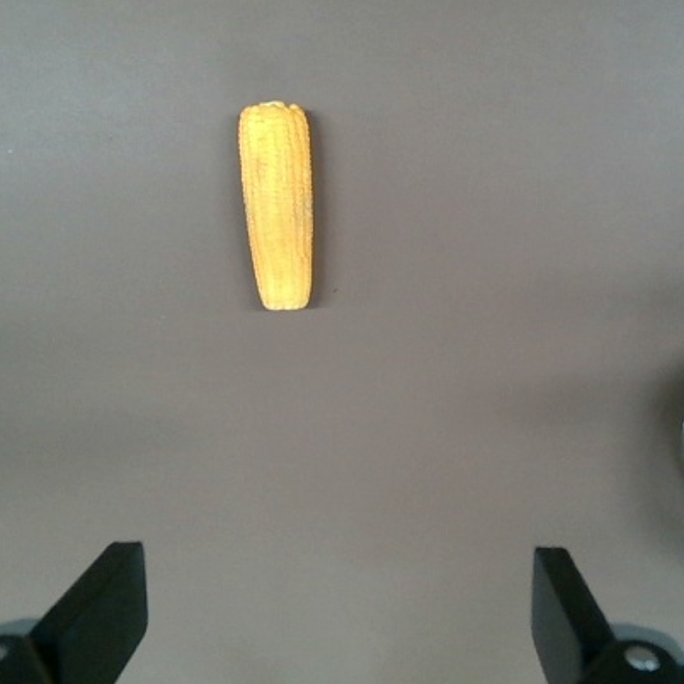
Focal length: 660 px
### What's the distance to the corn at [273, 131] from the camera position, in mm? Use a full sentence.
The corn at [273, 131] is at a depth of 471 millimeters.

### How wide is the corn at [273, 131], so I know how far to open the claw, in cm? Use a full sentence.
Side to side, the width of the corn at [273, 131] is about 4.9 centimeters.

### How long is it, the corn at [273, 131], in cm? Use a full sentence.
In the real world, the longest dimension of the corn at [273, 131] is about 15.3 centimeters.

